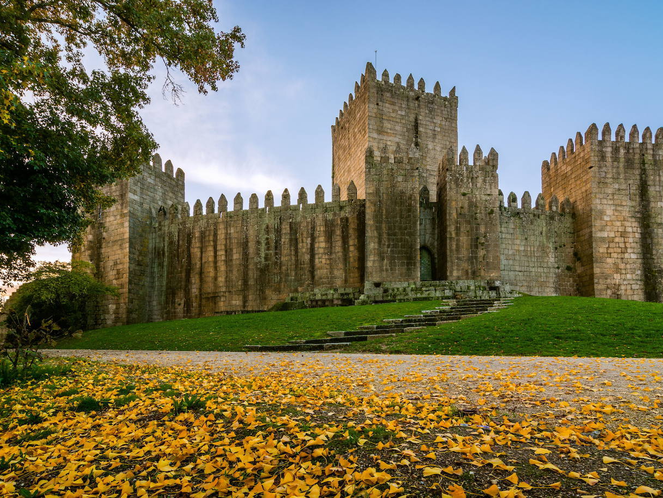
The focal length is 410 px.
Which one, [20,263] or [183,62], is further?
[20,263]

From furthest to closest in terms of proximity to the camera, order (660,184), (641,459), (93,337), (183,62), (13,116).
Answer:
(660,184), (93,337), (183,62), (13,116), (641,459)

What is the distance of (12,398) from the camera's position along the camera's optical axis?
17.4 feet

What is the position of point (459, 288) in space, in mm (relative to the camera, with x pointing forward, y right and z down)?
(19075, 5941, 1827)

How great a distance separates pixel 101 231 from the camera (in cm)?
2520

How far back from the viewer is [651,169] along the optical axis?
2347 centimetres

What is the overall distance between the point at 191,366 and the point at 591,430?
7153mm

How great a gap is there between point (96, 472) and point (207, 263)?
21315mm

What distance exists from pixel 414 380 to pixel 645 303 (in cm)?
1548

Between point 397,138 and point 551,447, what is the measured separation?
26.1 meters

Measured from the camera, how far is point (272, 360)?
9458mm

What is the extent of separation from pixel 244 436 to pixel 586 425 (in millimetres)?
3111

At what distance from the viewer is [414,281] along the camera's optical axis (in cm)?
1974

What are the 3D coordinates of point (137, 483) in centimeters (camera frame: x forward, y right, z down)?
(291, -136, 163)

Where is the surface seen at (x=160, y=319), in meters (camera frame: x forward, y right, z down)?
(24.42, -10.02, 4.15)

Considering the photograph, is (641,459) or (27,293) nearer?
(641,459)

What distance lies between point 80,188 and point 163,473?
13.1 m

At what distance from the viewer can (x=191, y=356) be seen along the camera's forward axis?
1061cm

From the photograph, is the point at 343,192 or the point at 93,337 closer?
the point at 93,337

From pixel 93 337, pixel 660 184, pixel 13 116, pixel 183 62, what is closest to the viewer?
pixel 13 116

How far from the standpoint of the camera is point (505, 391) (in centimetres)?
520

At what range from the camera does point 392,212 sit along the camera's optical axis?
68.4 feet

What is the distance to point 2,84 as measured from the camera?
7868 mm
